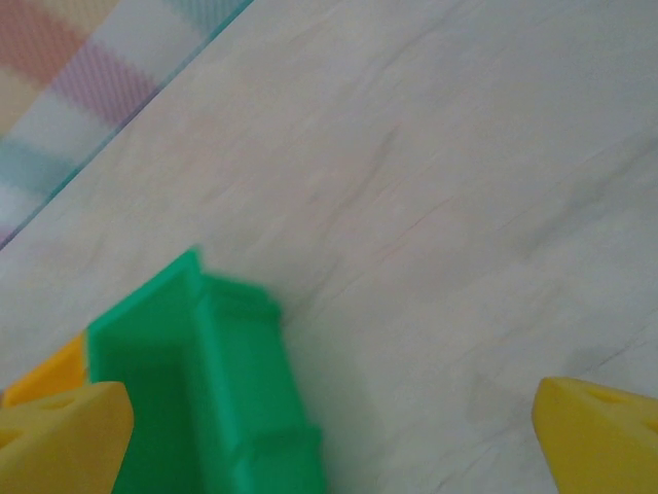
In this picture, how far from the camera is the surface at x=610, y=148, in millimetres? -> 213 mm
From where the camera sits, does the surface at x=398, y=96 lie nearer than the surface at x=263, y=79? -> Yes
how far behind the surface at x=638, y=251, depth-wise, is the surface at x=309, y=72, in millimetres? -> 152 mm
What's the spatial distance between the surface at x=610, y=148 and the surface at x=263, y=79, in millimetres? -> 287 mm
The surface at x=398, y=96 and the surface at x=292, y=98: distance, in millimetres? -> 102 mm
